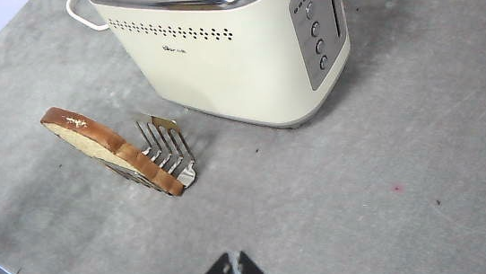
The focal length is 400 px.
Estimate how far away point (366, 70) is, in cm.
46.9
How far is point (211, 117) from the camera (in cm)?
52.3
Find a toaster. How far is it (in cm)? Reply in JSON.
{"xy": [246, 46], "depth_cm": 36.0}
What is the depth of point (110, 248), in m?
0.468
